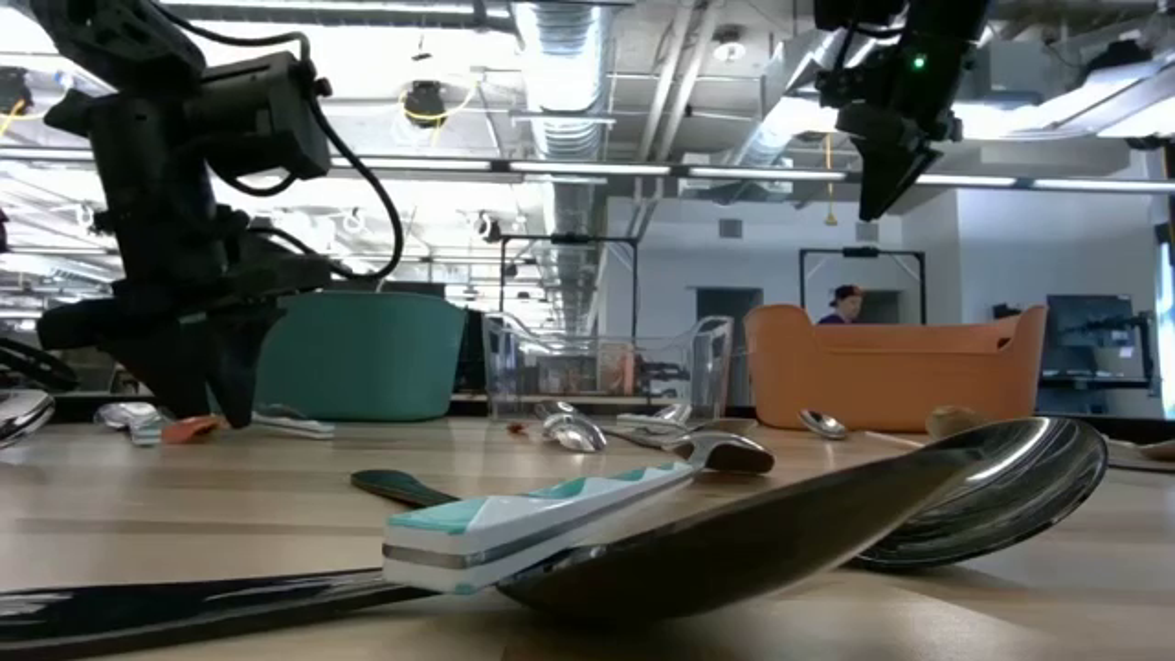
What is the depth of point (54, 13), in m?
0.357
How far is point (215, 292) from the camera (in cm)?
36.0
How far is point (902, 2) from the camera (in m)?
0.495
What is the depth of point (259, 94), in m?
0.354
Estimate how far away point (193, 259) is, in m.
0.366
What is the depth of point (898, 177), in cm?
51.2
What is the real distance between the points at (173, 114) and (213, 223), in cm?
6.7
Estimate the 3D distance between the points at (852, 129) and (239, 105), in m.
0.429
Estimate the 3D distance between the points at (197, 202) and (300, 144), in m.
0.076
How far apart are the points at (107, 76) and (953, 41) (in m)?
0.590
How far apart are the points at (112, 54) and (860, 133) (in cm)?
50.0
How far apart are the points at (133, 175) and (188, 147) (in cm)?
3.5
